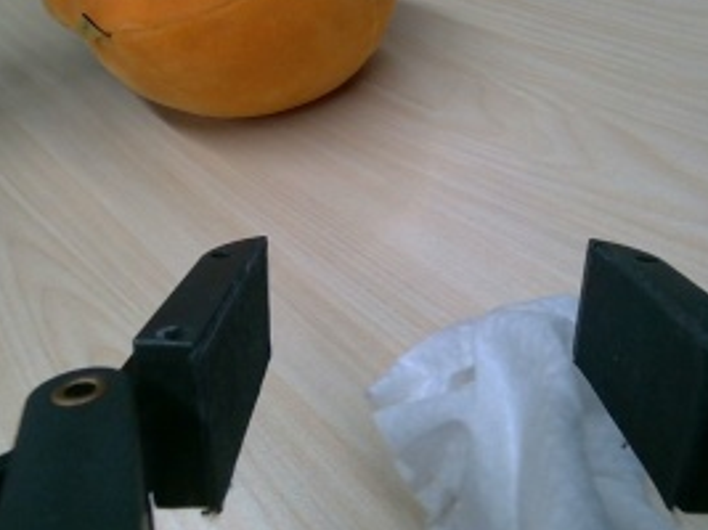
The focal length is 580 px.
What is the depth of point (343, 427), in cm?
16.1
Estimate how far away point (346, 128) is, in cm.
24.7
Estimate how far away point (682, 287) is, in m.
0.081
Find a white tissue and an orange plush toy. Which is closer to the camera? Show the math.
White tissue: pixel (523, 473), depth ≈ 11.7 cm
Orange plush toy: pixel (229, 9), depth ≈ 20.5 cm
Compare the depths: 11.7 < 20.5
Answer: white tissue
